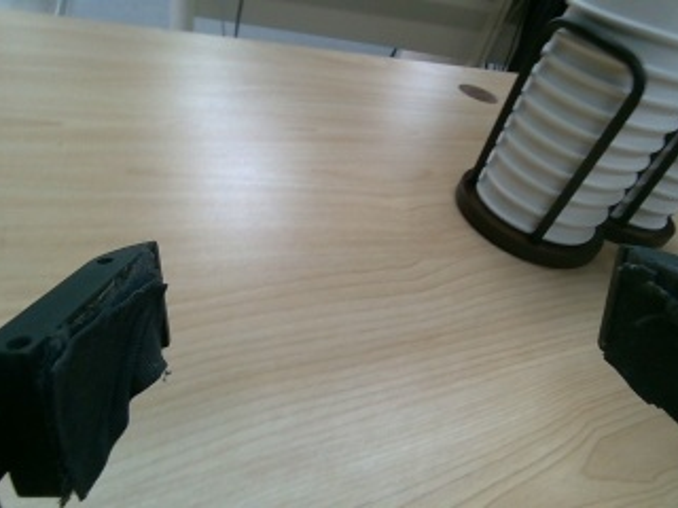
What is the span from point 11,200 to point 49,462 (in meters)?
0.212

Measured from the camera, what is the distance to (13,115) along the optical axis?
0.279 m

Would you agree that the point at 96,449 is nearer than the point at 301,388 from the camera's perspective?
Yes

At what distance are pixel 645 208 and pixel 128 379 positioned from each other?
0.366 meters

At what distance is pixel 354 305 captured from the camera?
9.07 inches

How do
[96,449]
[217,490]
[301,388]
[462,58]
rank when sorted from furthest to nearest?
[462,58] → [301,388] → [217,490] → [96,449]

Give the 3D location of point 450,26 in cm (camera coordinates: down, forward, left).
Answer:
(-90.1, 181.4, -43.9)

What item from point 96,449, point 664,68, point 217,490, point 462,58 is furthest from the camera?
point 462,58

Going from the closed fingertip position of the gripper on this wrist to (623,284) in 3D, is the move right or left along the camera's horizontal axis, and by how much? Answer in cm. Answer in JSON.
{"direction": "right", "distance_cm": 4.4}

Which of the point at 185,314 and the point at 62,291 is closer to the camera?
the point at 62,291

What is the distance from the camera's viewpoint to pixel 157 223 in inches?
9.41

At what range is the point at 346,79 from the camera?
46.8cm

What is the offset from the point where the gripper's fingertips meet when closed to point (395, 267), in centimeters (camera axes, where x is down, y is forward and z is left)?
(0.6, 14.8, -2.2)

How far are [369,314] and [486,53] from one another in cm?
198.3

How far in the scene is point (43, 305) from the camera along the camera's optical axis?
0.067 metres

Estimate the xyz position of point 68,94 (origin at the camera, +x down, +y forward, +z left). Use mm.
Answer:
(-110, 314, 186)

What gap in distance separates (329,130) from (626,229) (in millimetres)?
237

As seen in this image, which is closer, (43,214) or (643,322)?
(643,322)

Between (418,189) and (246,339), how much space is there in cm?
18.6

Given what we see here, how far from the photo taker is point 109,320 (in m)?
0.071

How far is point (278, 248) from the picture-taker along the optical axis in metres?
0.248

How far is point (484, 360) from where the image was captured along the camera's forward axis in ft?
0.734

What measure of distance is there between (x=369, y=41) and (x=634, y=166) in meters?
1.645

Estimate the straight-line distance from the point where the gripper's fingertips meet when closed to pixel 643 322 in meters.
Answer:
0.055

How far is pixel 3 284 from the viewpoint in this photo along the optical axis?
0.188m

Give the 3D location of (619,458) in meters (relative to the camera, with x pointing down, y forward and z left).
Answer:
(0.090, 0.201, -0.123)

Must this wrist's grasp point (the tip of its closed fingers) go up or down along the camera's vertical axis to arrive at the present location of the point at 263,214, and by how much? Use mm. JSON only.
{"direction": "up", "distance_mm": 25}
